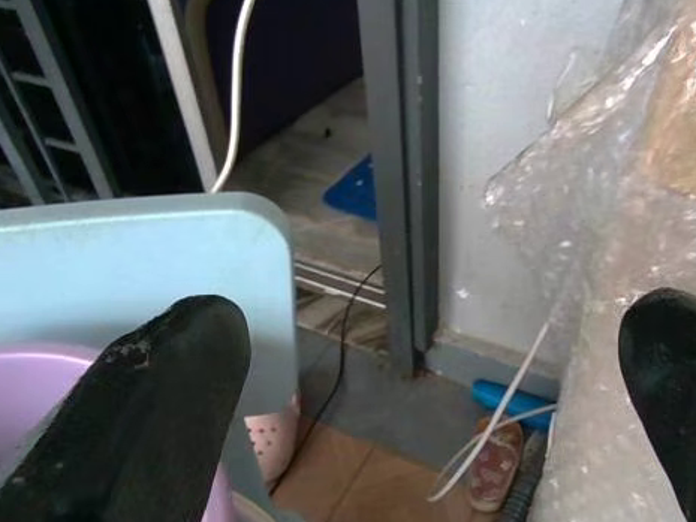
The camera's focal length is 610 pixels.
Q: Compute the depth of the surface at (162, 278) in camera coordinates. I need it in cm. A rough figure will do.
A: Approximately 43 centimeters.
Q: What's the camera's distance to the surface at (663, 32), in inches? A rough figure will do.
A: Maybe 6 inches.
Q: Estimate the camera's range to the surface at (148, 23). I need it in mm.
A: The camera is 1172 millimeters from the surface at (148, 23).
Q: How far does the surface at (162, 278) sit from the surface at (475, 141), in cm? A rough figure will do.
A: Roughly 52 centimeters in a straight line.
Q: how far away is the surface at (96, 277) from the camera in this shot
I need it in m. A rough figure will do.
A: The camera is 0.43 meters from the surface at (96, 277).
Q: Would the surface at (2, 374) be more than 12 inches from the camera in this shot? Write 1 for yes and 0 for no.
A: 1
